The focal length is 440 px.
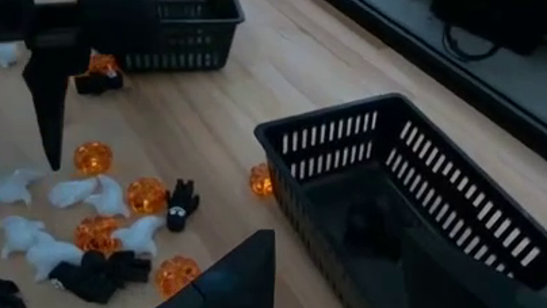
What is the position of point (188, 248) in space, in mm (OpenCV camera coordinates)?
(-49, 55, 257)

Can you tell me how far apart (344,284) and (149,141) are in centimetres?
17.4

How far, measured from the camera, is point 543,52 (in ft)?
7.732

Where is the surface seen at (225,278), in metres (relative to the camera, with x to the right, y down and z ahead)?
(-0.008, 0.022, 0.077)

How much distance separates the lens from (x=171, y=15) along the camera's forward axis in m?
0.442

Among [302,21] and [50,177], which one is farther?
[302,21]

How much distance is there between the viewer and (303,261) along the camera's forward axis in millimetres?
258

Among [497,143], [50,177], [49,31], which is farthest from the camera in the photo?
[497,143]

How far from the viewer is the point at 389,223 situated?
278mm

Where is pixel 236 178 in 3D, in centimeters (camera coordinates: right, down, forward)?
(-2.5, 1.7, 30.2)

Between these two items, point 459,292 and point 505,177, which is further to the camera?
point 505,177

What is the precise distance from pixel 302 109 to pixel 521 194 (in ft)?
0.597

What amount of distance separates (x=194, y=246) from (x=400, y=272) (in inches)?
4.82

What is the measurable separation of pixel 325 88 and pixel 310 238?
181 millimetres

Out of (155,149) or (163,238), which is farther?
(155,149)

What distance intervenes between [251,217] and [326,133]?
7.3 cm

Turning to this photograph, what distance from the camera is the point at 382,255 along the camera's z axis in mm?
264

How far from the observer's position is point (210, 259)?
0.831 ft

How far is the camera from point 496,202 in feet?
0.804

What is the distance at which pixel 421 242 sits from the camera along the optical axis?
93mm

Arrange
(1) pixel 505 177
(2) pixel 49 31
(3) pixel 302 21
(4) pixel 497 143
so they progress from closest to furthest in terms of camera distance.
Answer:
(2) pixel 49 31 → (1) pixel 505 177 → (4) pixel 497 143 → (3) pixel 302 21

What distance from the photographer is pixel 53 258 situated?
237 millimetres

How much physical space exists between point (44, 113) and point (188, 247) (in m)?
0.110
